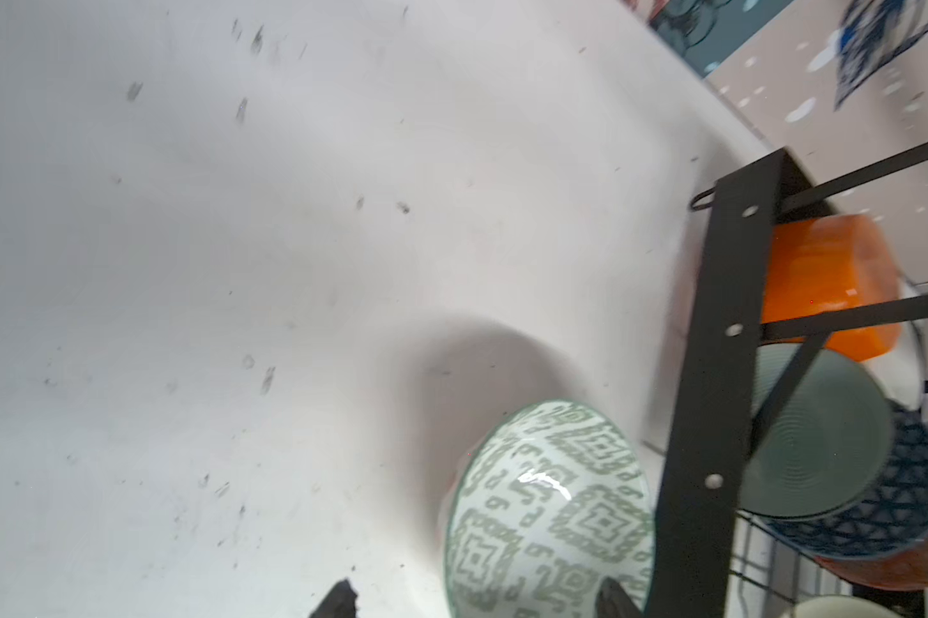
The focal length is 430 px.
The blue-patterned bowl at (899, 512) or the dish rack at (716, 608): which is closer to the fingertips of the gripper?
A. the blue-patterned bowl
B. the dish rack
B

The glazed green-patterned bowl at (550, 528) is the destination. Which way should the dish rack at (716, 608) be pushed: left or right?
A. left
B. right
A

